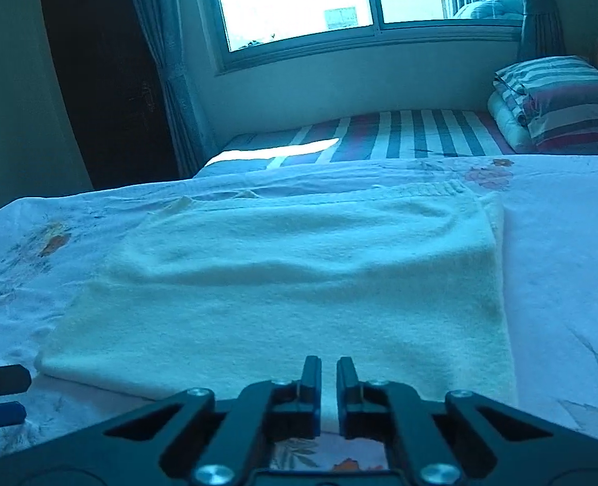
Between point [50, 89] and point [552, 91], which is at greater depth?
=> point [50, 89]
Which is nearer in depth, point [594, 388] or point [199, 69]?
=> point [594, 388]
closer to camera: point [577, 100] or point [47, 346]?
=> point [47, 346]
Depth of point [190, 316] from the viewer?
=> 29.3 cm
